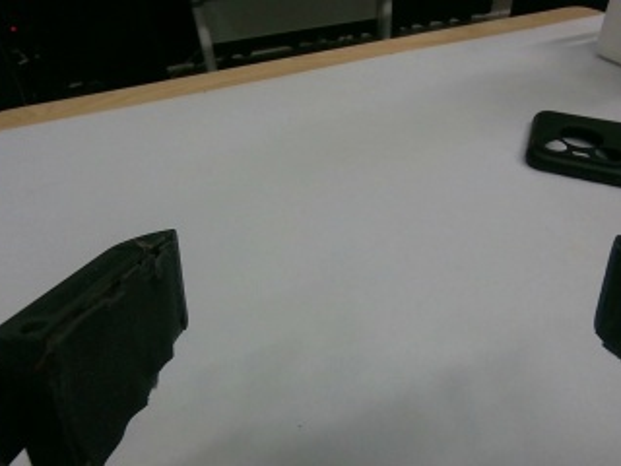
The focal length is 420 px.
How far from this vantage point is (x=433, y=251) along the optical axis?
22.7 centimetres

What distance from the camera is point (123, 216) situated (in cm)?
26.9

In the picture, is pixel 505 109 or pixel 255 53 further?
pixel 255 53

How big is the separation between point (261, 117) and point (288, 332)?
21.5cm

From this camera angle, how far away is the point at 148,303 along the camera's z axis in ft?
0.260

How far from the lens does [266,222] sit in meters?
0.255

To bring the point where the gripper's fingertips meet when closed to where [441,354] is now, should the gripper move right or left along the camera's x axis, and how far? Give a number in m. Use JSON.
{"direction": "right", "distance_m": 0.037}

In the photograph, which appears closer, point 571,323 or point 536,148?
point 571,323

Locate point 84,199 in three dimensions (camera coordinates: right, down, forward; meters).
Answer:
(-0.145, -0.022, 0.286)

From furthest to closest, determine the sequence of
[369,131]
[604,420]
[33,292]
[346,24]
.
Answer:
[346,24], [369,131], [33,292], [604,420]

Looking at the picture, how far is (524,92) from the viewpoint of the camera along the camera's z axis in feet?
1.191

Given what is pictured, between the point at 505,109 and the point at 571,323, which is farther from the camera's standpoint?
the point at 505,109

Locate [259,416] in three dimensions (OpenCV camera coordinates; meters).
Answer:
(-0.020, 0.072, 0.168)

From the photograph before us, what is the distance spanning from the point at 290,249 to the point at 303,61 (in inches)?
13.30

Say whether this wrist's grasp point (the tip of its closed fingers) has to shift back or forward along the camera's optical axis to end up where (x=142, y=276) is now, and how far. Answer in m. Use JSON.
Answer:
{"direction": "back", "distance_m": 0.034}

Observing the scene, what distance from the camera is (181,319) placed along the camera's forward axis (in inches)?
3.55

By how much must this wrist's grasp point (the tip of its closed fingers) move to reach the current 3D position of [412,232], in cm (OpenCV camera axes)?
(3.8, -0.8, 12.7)

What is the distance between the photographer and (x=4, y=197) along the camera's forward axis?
0.964 feet

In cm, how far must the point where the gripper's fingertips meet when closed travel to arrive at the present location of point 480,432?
9.2

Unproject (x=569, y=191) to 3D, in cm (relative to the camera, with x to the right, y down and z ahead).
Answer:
(16.6, -2.7, 25.5)

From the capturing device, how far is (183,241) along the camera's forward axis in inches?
9.77

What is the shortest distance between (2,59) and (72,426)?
4.685ft

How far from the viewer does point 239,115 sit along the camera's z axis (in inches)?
14.21

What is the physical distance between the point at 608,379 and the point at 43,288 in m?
0.271

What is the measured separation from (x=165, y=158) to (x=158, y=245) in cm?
25.2

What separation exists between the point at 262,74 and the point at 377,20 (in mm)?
1548

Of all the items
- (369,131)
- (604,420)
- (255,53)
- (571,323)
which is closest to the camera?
(604,420)
